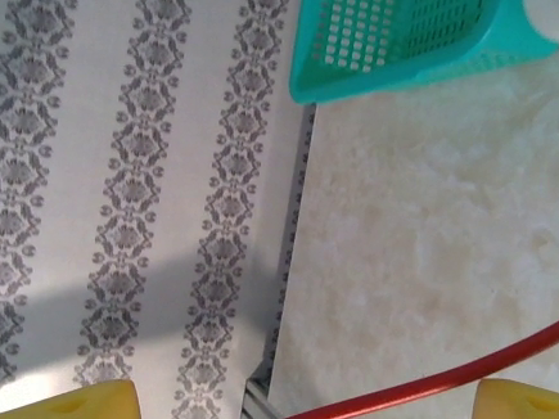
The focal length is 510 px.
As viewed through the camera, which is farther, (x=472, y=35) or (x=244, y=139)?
(x=244, y=139)

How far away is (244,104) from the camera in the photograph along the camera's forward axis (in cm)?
71.4

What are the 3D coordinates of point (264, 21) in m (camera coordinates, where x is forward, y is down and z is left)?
(0.717, -0.266, 0.021)

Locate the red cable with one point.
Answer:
(406, 391)

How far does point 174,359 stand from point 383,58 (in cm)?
47.3

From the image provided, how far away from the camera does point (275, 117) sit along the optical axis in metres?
0.736

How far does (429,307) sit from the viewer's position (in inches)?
16.89

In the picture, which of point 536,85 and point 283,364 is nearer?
point 536,85

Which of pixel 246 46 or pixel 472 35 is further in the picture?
pixel 246 46

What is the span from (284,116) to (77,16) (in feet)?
0.969

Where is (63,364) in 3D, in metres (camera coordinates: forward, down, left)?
(0.636, 0.192, 0.267)

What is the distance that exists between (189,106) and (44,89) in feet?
0.571

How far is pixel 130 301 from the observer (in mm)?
666

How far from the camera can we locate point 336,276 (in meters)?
0.571

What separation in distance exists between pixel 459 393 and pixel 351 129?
315 mm

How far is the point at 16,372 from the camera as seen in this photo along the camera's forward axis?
0.613 m

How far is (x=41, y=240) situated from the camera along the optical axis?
61.6cm

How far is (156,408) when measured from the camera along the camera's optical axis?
0.689m
